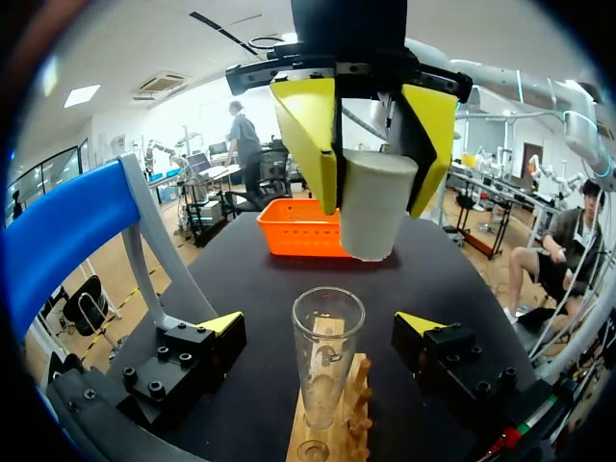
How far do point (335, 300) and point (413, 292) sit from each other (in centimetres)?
28.6

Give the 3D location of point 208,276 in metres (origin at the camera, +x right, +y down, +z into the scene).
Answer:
(-0.234, 0.076, 0.389)

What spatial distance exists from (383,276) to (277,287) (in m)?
0.208

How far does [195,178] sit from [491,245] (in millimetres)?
3475

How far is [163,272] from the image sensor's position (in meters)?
1.567

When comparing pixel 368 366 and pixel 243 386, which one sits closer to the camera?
pixel 368 366

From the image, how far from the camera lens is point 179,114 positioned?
378.8 cm

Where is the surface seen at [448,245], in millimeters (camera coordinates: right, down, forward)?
(363, 14, 489)

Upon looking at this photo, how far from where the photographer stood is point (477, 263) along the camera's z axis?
1638 millimetres

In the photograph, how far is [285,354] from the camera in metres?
0.247

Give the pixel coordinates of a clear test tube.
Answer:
(327,356)

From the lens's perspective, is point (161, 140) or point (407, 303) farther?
point (161, 140)

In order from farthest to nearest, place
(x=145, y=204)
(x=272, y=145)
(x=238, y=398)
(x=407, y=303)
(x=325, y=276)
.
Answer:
(x=272, y=145), (x=325, y=276), (x=407, y=303), (x=238, y=398), (x=145, y=204)

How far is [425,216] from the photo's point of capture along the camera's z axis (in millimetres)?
2375

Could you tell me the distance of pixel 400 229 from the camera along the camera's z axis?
0.572 metres

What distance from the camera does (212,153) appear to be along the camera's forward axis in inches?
193.63

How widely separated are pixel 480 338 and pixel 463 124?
6.389 metres

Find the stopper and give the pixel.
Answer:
[370,207]

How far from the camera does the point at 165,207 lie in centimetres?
342.3
